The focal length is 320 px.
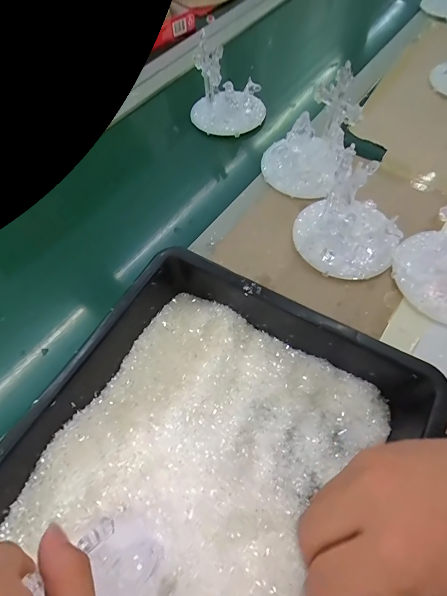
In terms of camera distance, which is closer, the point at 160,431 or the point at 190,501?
the point at 190,501

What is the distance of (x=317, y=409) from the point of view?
30.9 cm

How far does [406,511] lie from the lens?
160 millimetres

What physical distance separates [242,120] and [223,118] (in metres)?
0.032

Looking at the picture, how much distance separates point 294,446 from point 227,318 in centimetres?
13.5

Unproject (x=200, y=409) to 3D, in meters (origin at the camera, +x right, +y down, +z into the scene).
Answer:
(-0.022, 0.106, 0.310)

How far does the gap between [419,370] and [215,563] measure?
0.206m

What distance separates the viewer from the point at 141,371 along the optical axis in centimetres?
31.6

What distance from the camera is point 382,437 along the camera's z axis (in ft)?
0.913

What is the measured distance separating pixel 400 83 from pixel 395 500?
939mm

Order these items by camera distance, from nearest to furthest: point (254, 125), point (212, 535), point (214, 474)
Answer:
point (212, 535)
point (214, 474)
point (254, 125)

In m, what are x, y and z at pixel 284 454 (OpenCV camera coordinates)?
(0.056, 0.143, 0.298)

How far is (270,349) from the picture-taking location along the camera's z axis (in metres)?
0.324

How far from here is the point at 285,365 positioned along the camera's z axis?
0.312 meters

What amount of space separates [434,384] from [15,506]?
34.3cm

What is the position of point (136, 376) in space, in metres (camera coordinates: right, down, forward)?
(-0.084, 0.076, 0.313)

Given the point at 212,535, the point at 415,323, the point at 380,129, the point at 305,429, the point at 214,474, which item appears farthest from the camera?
the point at 380,129

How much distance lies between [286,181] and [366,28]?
115.0cm

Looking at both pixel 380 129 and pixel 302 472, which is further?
pixel 380 129

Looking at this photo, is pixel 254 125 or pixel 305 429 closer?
pixel 305 429

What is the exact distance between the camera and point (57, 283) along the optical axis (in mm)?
931

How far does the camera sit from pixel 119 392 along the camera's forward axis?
0.308 metres

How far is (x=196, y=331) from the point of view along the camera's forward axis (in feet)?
1.084
